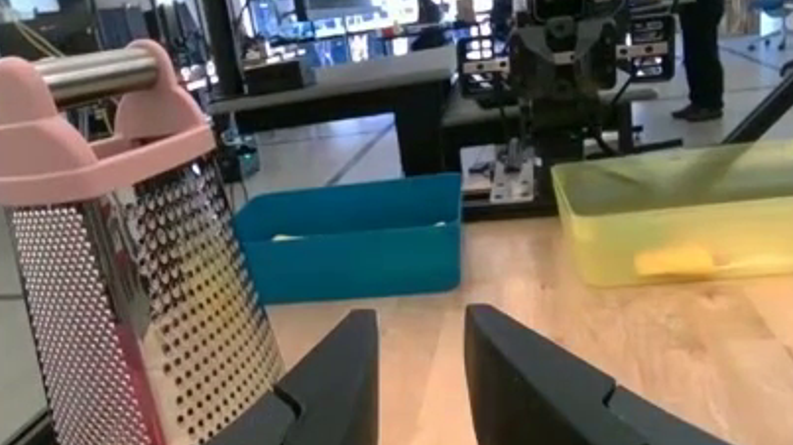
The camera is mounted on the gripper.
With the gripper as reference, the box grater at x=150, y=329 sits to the left.
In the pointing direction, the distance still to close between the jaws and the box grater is 8 inches.
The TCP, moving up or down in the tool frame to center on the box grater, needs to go 5 inches down.
